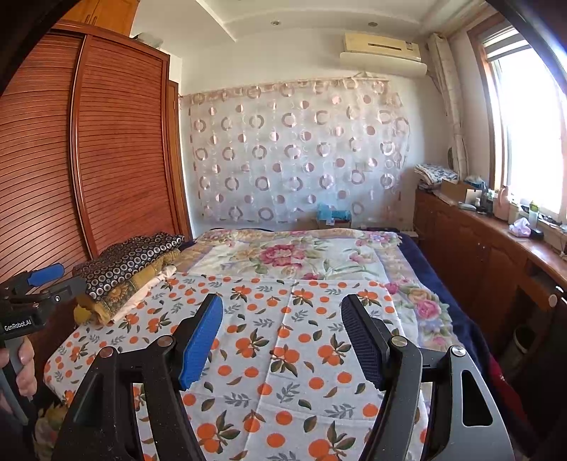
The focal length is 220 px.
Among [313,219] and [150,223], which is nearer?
[150,223]

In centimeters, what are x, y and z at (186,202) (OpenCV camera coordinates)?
(-106.0, -41.2, 219.4)

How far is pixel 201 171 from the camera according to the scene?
205.7cm

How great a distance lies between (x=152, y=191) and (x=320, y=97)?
5.292 ft

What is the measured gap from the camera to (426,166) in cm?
162.9

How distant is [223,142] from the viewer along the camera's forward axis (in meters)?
1.926

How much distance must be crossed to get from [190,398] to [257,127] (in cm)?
207.7

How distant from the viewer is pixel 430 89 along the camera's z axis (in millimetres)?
1458

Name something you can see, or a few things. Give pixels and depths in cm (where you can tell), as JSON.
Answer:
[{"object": "bed", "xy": [284, 348]}, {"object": "low wooden cabinet", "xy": [496, 255]}, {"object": "patterned curtain", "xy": [294, 153], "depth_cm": 192.1}]

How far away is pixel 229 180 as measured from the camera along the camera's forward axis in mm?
2074

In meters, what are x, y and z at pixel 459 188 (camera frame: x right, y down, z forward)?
(1.303, -0.390, 1.224)

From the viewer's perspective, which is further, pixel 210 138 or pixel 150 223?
pixel 210 138

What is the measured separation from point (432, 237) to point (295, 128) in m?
1.548

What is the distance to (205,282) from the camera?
44.5 cm

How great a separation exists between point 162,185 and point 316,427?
50.73 inches

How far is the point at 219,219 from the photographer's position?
2.233 meters

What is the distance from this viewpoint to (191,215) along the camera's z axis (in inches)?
88.68
